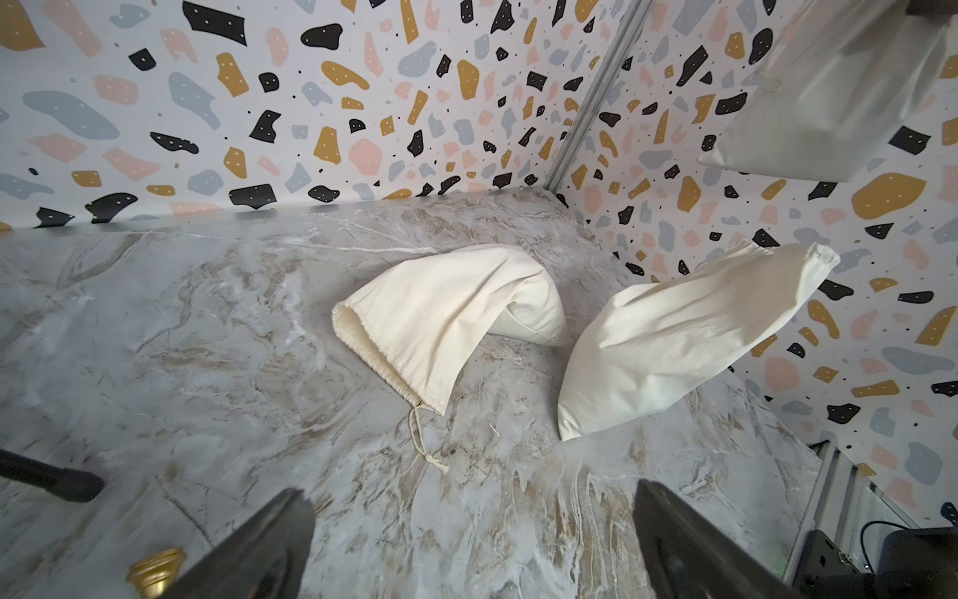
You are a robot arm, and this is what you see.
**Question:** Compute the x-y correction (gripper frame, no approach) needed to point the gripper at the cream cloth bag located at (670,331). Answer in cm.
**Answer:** It's 18.6 centimeters right and 7.1 centimeters down.

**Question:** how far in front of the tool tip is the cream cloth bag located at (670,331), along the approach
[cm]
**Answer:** The cream cloth bag located at (670,331): 21.2 centimeters.

